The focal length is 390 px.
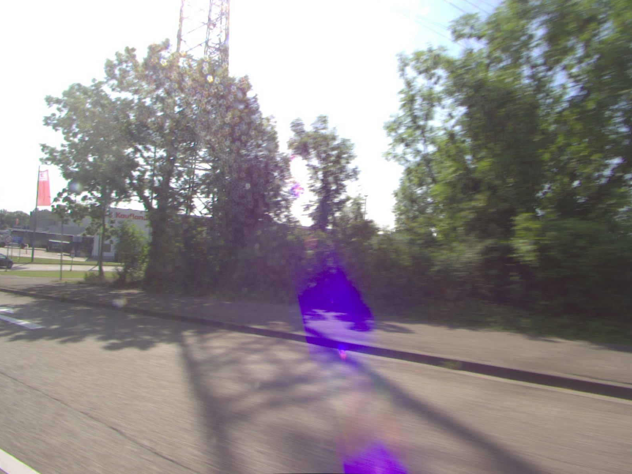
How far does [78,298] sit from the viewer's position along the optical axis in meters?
11.2

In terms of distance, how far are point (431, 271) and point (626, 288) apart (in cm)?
315

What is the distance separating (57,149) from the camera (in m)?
14.2

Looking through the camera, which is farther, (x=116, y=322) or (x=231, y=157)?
(x=231, y=157)

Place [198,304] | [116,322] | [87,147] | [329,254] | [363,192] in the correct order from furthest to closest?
[363,192] → [87,147] → [329,254] → [198,304] → [116,322]

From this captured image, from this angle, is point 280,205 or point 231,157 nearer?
point 231,157

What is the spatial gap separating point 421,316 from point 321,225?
458 centimetres

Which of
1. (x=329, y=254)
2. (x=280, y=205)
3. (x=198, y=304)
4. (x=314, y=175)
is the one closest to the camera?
(x=198, y=304)

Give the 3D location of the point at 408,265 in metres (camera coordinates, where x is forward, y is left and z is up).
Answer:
(7.95, -1.88, -0.56)

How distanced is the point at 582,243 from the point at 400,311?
3.34 meters

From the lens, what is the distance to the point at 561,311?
645 cm

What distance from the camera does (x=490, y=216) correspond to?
312 inches

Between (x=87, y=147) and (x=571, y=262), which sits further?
(x=87, y=147)

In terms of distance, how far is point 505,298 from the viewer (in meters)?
7.36

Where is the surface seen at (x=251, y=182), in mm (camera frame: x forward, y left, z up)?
(12994, 2163, 1761)

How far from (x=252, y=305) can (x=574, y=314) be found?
22.5 ft

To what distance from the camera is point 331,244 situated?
9865 millimetres

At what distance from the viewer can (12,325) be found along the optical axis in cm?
762

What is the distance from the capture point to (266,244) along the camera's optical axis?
11084 millimetres

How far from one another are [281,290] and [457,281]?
4.59 metres

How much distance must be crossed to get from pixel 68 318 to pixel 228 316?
11.8 ft

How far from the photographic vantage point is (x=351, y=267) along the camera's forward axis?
29.7 feet

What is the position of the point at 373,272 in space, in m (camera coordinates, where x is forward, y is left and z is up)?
(8.70, -1.28, -0.77)
